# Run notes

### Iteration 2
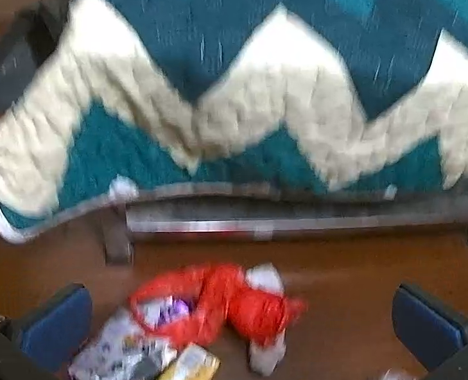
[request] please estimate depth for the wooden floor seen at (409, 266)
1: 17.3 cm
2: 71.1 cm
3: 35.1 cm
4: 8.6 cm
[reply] 2
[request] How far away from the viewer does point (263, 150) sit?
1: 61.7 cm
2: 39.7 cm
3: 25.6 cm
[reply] 2

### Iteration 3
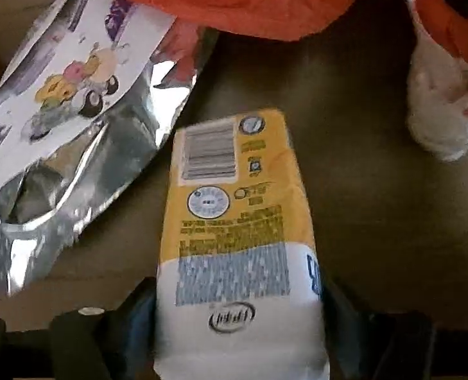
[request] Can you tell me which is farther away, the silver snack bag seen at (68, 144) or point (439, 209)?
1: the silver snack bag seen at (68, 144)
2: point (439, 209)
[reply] 2
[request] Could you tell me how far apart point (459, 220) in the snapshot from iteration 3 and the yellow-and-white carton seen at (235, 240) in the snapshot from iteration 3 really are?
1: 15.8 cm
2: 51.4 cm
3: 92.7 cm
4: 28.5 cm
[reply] 1
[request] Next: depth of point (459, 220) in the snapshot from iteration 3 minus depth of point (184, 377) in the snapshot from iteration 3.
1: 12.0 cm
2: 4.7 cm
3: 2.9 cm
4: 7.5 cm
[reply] 1

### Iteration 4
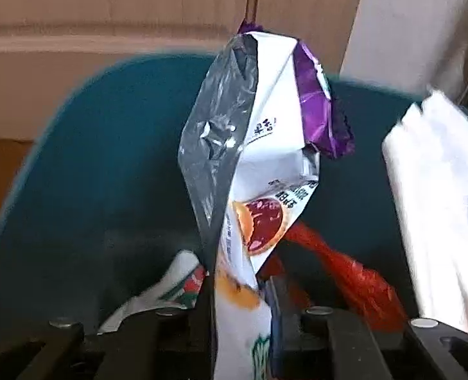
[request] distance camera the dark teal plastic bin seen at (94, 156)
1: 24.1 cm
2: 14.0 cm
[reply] 1
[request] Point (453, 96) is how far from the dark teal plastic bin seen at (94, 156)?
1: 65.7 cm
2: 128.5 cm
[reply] 1
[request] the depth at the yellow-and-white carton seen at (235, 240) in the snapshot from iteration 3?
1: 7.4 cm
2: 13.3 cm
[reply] 2

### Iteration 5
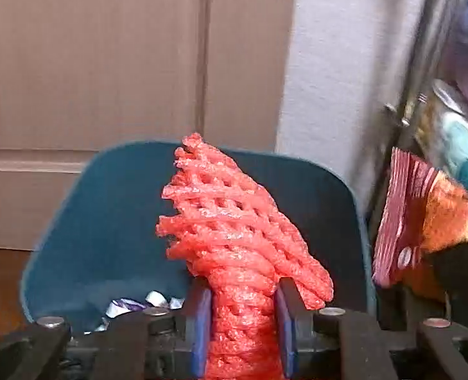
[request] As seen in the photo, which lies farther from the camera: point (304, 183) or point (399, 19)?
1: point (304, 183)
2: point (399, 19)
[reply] 2
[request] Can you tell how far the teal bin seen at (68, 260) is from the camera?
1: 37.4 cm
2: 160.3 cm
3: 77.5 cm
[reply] 1
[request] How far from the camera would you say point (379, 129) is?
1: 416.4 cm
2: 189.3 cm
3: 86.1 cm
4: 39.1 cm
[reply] 3
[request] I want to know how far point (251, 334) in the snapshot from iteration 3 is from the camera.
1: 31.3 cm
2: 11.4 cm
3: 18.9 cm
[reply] 2
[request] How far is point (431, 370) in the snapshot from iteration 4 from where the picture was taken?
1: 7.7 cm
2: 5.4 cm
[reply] 1
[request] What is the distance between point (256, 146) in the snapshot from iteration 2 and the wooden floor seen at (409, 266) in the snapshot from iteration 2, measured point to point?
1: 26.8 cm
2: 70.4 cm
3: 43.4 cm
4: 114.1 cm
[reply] 3
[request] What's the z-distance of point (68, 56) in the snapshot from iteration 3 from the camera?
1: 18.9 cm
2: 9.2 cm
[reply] 1
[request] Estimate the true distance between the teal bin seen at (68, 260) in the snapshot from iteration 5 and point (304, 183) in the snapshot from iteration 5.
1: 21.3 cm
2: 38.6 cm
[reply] 1
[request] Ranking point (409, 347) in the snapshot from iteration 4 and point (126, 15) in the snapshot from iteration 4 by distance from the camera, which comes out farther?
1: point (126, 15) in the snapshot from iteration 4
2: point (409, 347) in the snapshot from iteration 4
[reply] 1
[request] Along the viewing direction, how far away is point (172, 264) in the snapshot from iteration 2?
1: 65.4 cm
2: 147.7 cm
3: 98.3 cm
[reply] 1
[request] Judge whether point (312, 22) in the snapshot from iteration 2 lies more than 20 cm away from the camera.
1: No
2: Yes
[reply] 2
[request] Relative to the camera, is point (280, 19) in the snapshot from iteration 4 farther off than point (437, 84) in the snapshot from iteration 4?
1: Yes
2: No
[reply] 2
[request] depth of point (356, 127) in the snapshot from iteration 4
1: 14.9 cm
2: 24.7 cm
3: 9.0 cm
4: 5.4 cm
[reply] 2
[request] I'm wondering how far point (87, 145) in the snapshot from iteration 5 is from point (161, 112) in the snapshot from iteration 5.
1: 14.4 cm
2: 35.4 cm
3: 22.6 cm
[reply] 1
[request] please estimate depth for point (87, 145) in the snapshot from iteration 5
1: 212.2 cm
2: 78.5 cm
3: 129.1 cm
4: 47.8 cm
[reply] 2
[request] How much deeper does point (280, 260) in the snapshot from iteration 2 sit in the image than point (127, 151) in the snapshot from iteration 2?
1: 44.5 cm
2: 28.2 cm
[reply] 2
